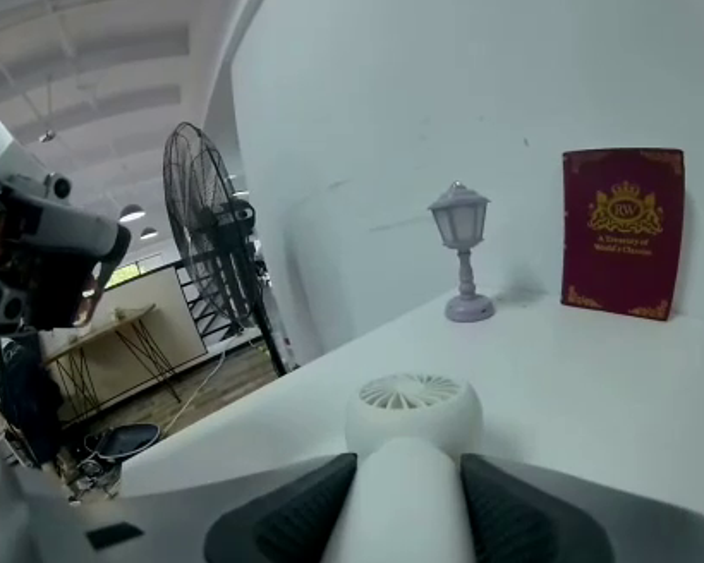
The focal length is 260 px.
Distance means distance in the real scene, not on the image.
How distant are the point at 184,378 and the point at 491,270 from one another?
8.762ft

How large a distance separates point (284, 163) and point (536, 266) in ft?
3.343

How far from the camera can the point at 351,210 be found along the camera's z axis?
767 mm

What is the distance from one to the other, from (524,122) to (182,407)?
7.837ft

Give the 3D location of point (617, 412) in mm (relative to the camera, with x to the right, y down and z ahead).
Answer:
(198, 96, 116)

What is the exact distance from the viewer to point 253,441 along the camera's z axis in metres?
0.208

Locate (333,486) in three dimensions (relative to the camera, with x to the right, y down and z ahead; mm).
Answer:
(-10, 75, 80)

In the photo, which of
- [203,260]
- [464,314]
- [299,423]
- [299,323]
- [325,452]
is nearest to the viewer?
[325,452]

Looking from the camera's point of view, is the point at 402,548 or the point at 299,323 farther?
the point at 299,323

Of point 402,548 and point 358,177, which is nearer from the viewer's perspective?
point 402,548

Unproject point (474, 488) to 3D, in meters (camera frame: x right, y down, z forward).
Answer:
(0.042, 0.075, 0.069)

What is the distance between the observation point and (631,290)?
0.217 meters

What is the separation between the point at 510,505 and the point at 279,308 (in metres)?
1.732

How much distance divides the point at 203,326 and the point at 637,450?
3239 mm

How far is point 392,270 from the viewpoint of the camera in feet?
2.251

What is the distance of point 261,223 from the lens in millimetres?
1507

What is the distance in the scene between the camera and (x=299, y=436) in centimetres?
20.3

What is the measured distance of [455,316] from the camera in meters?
0.346

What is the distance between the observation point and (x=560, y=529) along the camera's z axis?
0.102 ft

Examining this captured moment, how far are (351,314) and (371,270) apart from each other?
24.4 centimetres

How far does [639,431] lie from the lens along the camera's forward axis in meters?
0.091

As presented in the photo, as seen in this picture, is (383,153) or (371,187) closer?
(383,153)

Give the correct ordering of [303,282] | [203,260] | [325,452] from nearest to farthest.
1. [325,452]
2. [203,260]
3. [303,282]
